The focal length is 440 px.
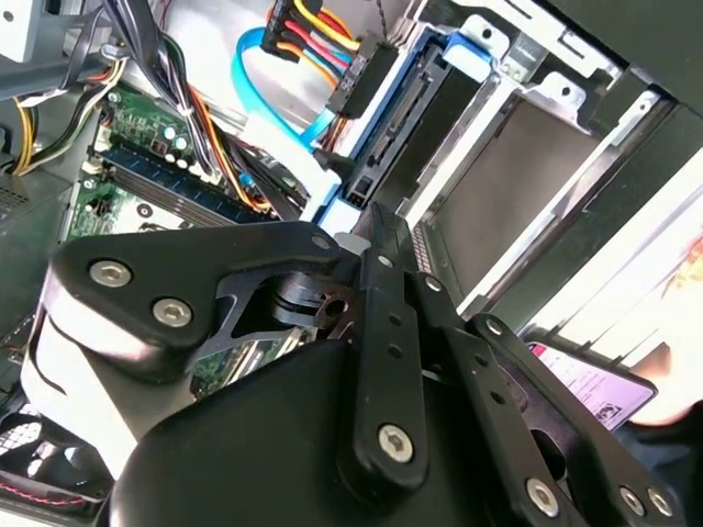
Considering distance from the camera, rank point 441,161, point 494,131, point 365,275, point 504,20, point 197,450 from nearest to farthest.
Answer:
point 197,450 < point 365,275 < point 504,20 < point 441,161 < point 494,131

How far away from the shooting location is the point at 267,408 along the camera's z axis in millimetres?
67

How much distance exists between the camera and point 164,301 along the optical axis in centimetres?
7.3

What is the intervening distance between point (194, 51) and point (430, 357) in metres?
0.285

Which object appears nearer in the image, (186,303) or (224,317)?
(186,303)

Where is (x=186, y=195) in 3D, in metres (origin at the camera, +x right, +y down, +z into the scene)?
(-0.115, -0.046, 0.303)

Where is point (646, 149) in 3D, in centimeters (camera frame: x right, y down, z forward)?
(10.3, -3.9, 14.9)

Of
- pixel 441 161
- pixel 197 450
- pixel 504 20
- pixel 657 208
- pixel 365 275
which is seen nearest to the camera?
pixel 197 450

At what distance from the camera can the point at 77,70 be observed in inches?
9.08

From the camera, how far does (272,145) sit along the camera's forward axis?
0.419ft

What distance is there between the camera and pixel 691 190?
1.106 feet

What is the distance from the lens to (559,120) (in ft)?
0.731

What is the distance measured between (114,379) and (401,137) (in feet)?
0.447

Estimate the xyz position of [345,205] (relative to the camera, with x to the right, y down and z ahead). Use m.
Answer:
(-0.002, -0.023, 0.182)

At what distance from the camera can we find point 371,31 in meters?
0.282

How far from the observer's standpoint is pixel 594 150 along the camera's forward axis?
157 mm

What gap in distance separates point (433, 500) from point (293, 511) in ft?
0.074

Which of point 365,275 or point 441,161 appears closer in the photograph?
point 365,275

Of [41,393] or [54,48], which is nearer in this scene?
[41,393]

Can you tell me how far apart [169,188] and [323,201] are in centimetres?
21.3

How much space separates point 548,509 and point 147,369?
6.5 cm

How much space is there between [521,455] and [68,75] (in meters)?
0.273

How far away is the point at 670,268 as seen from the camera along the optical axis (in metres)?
0.370
